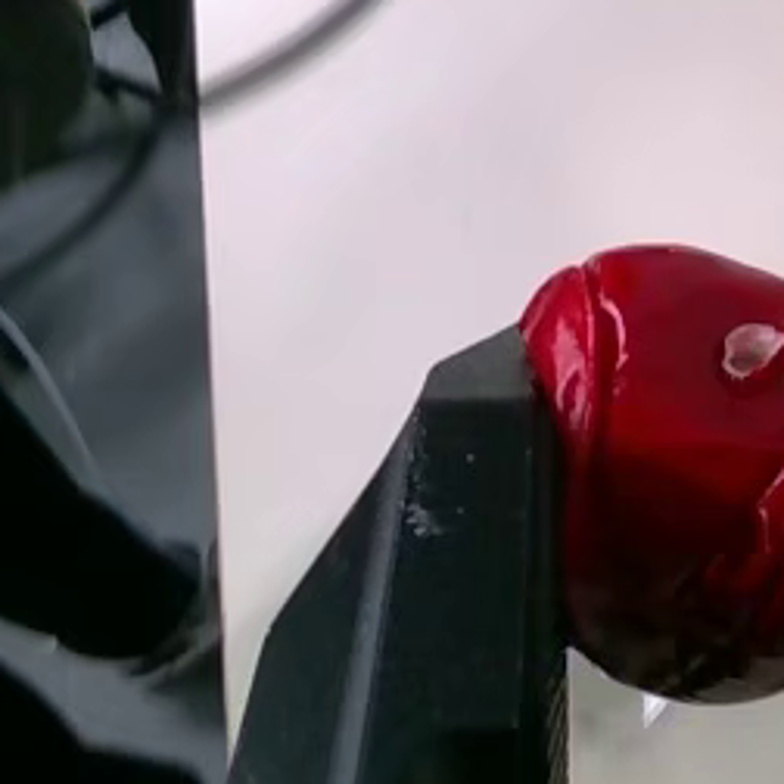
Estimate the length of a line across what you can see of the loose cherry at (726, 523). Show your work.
Physical size ≈ 2.9 cm
Opposite edges: (681, 248), (755, 696)
Size in the image = √((755 − 681)² + (696 − 248)²) = 454 px
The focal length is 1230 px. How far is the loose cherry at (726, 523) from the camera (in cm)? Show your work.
Depth = focal length × physical size ÷ size in the image = 1230 × 2.9 ÷ 454 = 7.9 cm
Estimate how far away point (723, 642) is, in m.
0.07
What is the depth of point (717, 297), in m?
0.08
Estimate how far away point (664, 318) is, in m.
0.08
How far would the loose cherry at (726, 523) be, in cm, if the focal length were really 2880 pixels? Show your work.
Depth = focal length × physical size ÷ size in the image = 2880 × 2.9 ÷ 454 = 18.4 cm
